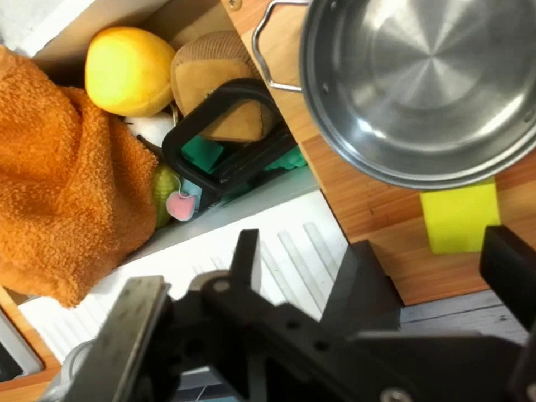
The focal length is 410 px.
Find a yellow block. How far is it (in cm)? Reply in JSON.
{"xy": [461, 210], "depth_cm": 21.3}
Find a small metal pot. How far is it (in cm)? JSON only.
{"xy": [441, 77], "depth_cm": 19.0}
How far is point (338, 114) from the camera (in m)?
0.198
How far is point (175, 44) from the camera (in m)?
0.317
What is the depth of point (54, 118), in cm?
28.7
